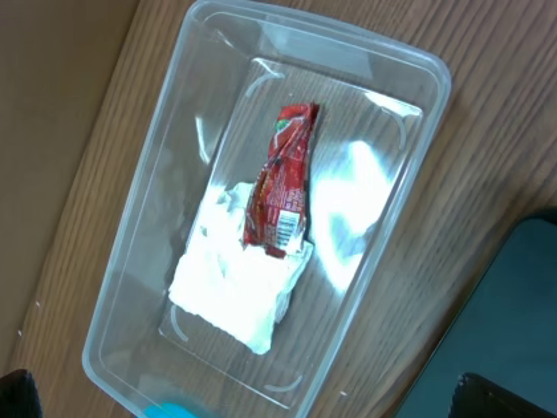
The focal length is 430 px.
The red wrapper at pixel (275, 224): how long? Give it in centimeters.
~12.9 cm
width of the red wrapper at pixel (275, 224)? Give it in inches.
~1.6 in
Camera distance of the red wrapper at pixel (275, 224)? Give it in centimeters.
~35.6 cm
